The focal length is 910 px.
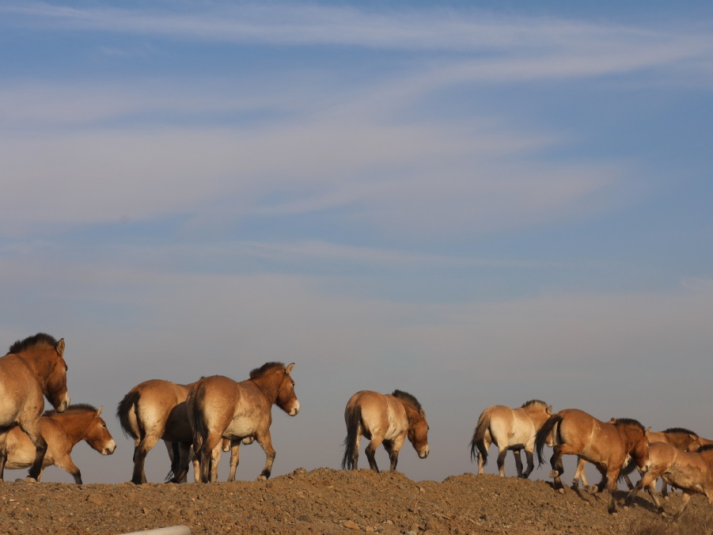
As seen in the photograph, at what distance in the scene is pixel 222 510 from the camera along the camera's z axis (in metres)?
11.7

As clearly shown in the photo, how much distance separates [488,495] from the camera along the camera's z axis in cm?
1759

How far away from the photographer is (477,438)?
73.4 feet

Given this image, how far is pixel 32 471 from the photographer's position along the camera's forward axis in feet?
49.0

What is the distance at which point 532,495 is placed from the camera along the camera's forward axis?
60.6 feet

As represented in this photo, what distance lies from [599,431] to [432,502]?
18.9 feet

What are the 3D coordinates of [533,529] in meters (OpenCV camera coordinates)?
(2.98, 4.41, 15.58)

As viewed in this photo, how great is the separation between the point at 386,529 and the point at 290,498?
1.50m

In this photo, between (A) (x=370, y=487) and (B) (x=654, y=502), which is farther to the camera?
(B) (x=654, y=502)

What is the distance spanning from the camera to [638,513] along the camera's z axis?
1948 cm

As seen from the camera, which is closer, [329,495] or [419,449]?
[329,495]

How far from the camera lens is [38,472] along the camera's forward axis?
579 inches

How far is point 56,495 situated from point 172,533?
244 cm

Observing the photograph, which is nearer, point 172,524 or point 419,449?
point 172,524

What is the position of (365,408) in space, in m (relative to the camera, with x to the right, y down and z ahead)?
(0.18, 3.01, 19.53)

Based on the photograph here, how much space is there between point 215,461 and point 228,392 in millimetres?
1534

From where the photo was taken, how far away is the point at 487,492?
17.8 metres

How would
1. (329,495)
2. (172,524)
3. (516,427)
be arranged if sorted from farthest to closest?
(516,427) → (329,495) → (172,524)

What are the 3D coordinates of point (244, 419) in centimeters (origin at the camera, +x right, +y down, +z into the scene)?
(-203, 277, 1653)

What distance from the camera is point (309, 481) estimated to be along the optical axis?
1470cm

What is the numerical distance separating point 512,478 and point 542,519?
2.83m

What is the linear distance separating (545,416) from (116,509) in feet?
48.6

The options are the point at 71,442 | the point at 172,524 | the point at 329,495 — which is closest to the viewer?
the point at 172,524
